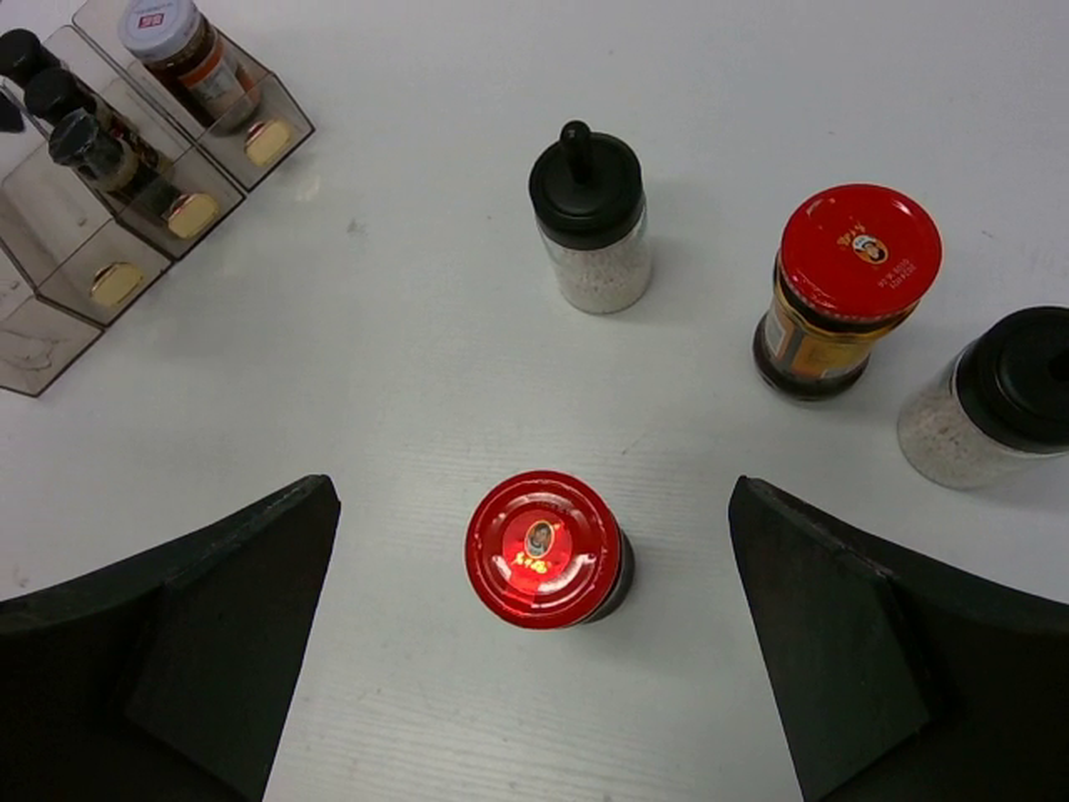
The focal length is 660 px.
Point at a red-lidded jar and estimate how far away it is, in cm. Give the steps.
Position in the image: (547, 550)
Edges: (521, 475), (571, 625)
Apparent size = sqrt((571 - 521)^2 + (625 - 475)^2) = 158 px
True size: about 6.5 cm
Depth = focal length * true size / apparent size = 660 * 6.5 / 158 = 27.2 cm
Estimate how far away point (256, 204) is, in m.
0.535
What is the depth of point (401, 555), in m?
0.422
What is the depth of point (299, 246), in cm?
51.3
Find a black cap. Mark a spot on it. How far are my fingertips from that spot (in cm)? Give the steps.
Where the fingertips would meet: at (529, 491), depth: about 14.9 cm
Black cap: at (588, 199), depth: about 34.6 cm
Ahead = object depth - fingertip depth = 34.6 - 14.9 = 19.7 cm
Right of the fingertips: about 3.1 cm
Down from the fingertips: about -12.5 cm
Total distance = sqrt(ahead^2 + right^2 + down^2) = sqrt(19.7^2 + 3.1^2 + (-12.5)^2) = 23.5 cm
